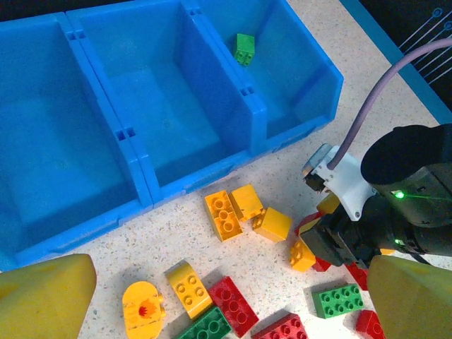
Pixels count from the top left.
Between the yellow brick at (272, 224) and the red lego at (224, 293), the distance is 0.106 m.
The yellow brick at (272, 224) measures 0.045 m across.
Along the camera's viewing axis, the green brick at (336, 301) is 0.365 m out.
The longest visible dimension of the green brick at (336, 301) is 0.066 m.
